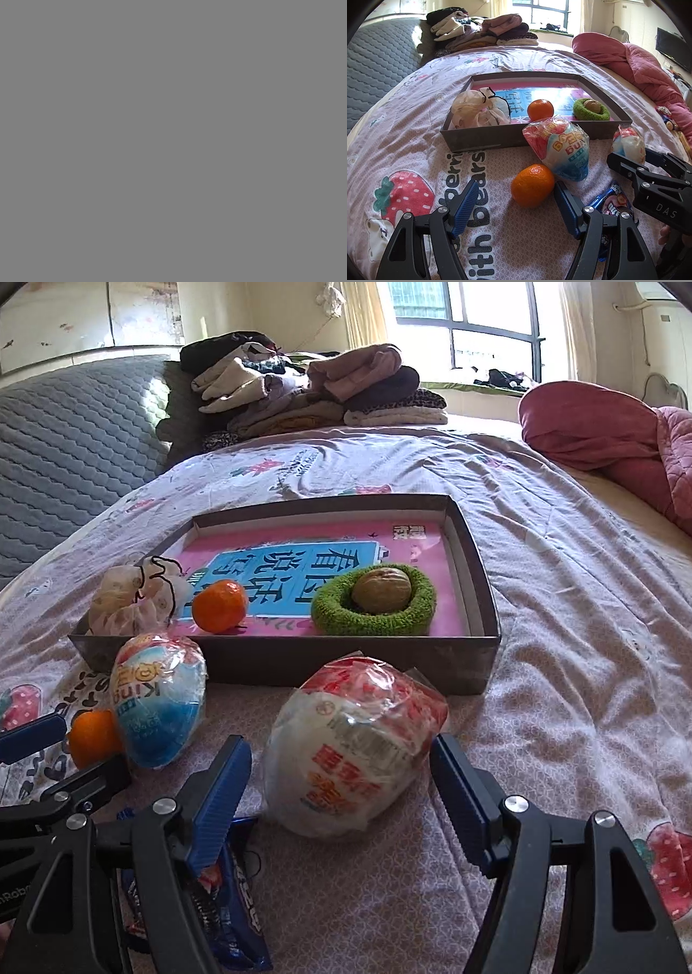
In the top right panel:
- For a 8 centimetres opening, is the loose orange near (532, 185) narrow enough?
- Yes.
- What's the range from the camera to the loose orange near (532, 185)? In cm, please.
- 10.1 centimetres.
